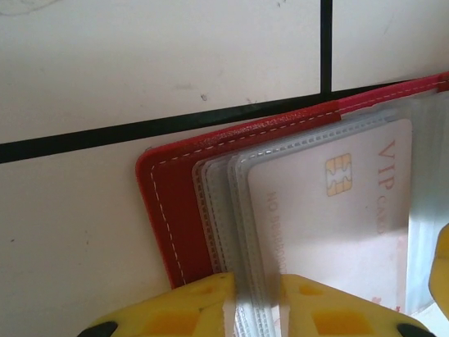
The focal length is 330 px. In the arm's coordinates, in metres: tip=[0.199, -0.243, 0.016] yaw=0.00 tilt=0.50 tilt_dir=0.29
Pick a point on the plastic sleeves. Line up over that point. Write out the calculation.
Plastic sleeves: pixel (226, 218)
Going straight down, the gripper lands at: (257, 288)
Error right in the picture ≈ -0.008 m
Error up in the picture ≈ 0.023 m
Picture right, in the arm's axes = (cos(yaw), sin(yaw)) = (cos(0.00), sin(0.00)) = (1.000, 0.000)
Picture up, in the arm's axes = (-sin(yaw), cos(yaw)) = (0.000, 1.000)
Move = error right · picture right + error up · picture up = -0.008 · (1.000, 0.000) + 0.023 · (0.000, 1.000) = (-0.008, 0.023) m
Goal = tip + move = (0.199, -0.243) + (-0.008, 0.023) = (0.191, -0.220) m
Distance to move = √((-0.008)² + 0.023²) = 0.024 m
Already lined up (within 0.02 m)? 0.024 ≥ 0.02, so no
